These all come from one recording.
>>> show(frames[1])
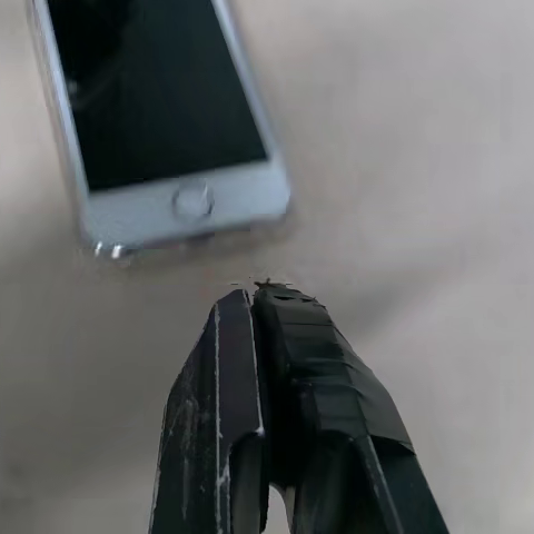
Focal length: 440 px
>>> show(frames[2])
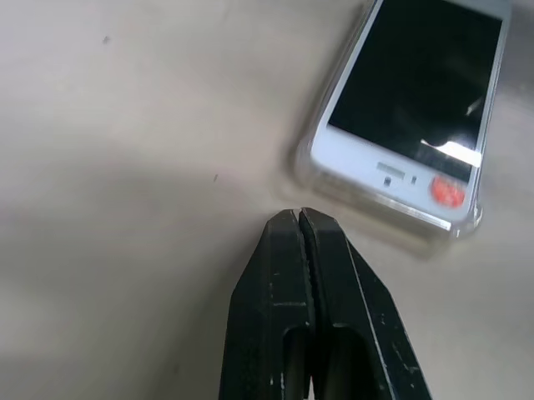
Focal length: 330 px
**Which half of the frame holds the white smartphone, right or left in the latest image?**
right

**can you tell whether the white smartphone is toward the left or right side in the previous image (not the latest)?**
left

